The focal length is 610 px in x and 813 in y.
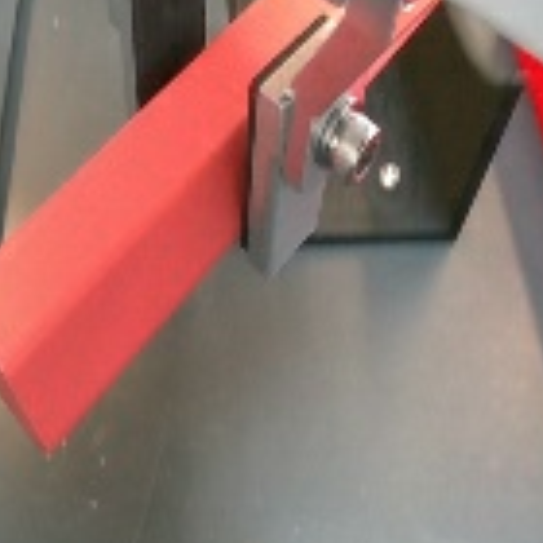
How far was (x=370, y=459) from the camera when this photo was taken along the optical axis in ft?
0.816

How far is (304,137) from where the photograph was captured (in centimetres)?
12.3

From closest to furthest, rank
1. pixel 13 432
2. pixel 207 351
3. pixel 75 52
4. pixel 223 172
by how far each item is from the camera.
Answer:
pixel 223 172 → pixel 13 432 → pixel 207 351 → pixel 75 52

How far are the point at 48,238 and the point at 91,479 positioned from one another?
0.133 m

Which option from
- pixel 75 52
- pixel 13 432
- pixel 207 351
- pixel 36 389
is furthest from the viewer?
pixel 75 52

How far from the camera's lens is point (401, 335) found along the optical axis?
278 mm

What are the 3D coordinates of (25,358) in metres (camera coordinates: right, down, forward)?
(-0.046, 0.012, 0.107)

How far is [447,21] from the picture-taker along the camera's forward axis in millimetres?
297

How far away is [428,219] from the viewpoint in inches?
11.90

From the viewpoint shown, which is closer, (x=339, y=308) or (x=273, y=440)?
(x=273, y=440)

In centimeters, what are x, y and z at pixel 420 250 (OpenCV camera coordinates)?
(7.1, -0.8, 30.3)

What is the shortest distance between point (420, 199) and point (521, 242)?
0.171 feet

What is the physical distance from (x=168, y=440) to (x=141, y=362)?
3.0cm

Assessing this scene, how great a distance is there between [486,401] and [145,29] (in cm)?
19.3

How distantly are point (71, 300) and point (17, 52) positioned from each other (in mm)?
265

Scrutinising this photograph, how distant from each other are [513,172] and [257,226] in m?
0.233

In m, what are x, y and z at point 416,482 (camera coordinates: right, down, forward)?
(0.057, 0.063, 0.247)

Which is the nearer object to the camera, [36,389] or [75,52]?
[36,389]

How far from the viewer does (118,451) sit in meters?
0.235

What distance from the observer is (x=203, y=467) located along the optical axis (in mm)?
237

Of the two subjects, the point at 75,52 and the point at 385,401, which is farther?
the point at 75,52

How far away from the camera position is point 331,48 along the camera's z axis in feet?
0.387

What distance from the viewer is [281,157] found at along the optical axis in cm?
12.7
